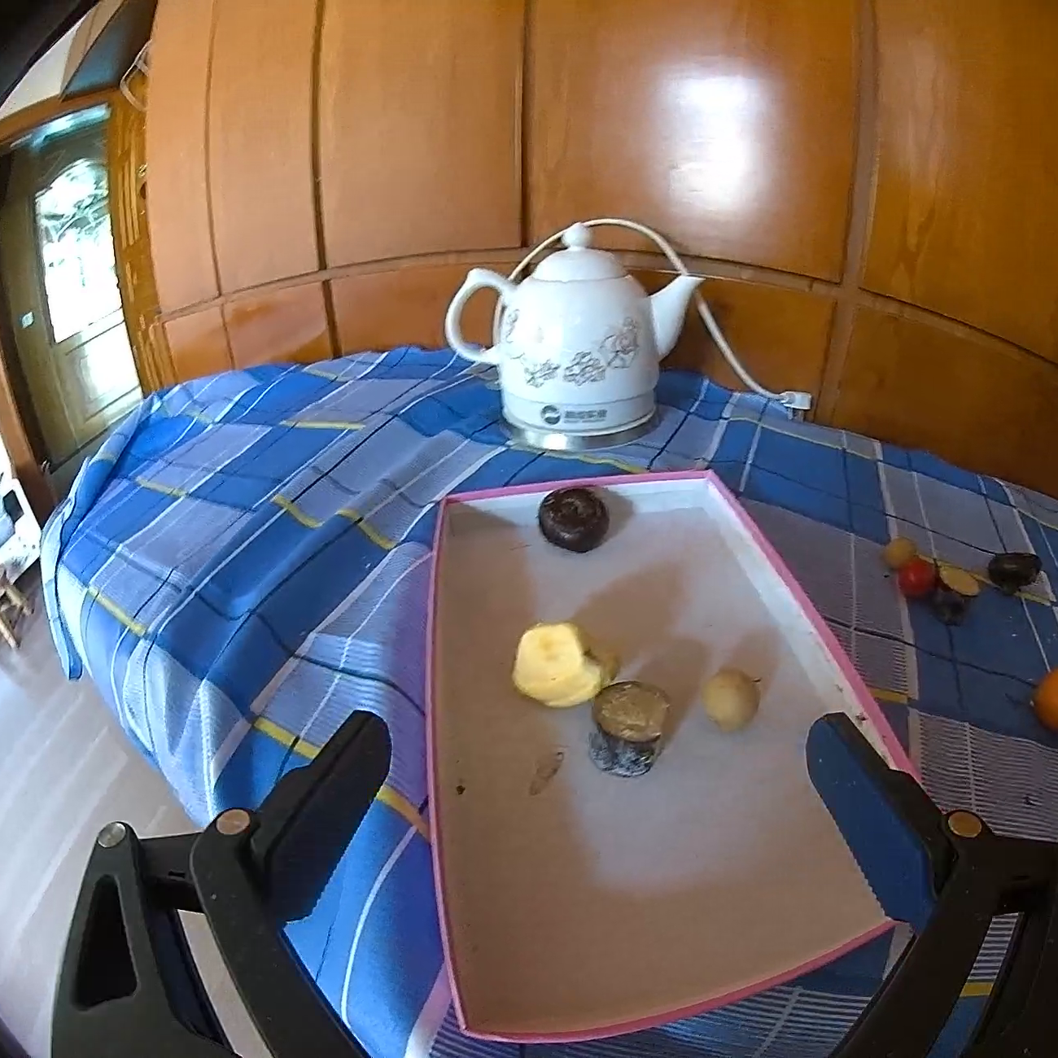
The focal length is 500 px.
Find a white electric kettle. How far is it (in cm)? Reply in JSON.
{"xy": [581, 347], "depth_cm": 38.0}
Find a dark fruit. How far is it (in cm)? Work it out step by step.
Pixel: (571, 519)
Edge pixels: (538, 520), (608, 520)
Span in pixels = 608 - 538 = 70 px
Physical span ≈ 4.4 cm
Depth = focal length * physical span / span in pixels = 500 * 4.4 / 70 = 31.4 cm
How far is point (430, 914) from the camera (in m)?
0.14
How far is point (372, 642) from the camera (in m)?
0.24
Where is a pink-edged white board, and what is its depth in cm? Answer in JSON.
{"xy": [603, 905], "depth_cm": 15.8}
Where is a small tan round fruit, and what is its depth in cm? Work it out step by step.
Pixel: (730, 696)
Edge pixels: (711, 718), (751, 678)
Span in pixels = sqrt((751 - 711)^2 + (718 - 678)^2) = 57 px
Physical span ≈ 2.5 cm
Depth = focal length * physical span / span in pixels = 500 * 2.5 / 57 = 21.9 cm
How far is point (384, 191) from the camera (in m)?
0.52
